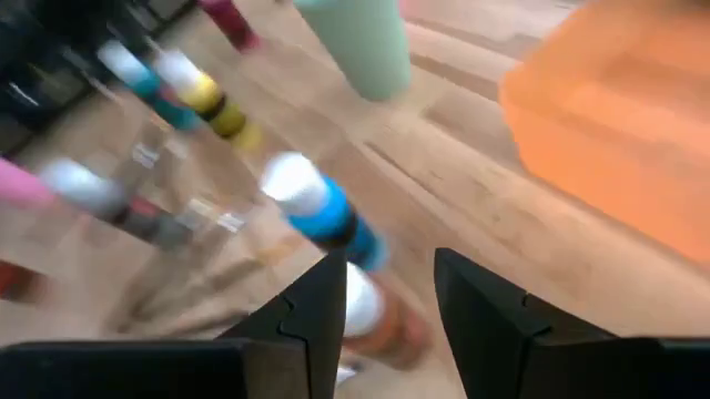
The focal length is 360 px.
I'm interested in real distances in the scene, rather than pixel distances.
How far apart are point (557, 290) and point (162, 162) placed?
410 mm

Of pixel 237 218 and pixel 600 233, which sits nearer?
pixel 600 233

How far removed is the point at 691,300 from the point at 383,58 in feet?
0.814

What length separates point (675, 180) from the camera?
205mm

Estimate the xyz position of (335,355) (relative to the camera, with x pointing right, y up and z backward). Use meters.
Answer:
(-0.006, -0.036, -0.084)

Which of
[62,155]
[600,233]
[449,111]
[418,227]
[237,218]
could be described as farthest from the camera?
[62,155]

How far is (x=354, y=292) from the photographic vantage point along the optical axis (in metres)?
0.132

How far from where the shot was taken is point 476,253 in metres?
0.226

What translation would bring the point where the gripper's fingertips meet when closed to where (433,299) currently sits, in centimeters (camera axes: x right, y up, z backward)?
(3.3, -4.3, -11.2)

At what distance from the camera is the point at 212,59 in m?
0.497

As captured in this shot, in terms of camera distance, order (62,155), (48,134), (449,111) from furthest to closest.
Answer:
(48,134) > (62,155) > (449,111)

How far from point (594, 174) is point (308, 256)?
0.655 feet

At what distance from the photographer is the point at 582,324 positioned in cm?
6.2

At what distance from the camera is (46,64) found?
0.523 metres

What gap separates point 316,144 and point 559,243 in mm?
212

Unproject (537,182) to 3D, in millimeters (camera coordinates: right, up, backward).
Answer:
(114, 11, -234)

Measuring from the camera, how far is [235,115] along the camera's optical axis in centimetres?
34.7

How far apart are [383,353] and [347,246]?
0.066 metres

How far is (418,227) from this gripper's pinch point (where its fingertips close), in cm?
14.3

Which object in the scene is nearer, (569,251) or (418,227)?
(569,251)

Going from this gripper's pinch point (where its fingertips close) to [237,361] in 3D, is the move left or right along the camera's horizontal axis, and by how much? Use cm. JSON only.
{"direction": "left", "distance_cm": 2.3}

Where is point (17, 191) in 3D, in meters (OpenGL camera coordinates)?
(-0.457, 0.010, -0.471)

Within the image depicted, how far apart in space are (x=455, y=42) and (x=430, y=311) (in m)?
0.245

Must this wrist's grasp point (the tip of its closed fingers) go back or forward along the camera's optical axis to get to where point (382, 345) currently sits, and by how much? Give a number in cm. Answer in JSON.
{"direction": "forward", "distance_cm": 5.0}

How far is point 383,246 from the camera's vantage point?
0.828 ft

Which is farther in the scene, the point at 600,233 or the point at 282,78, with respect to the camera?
the point at 282,78

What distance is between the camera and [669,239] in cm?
19.0
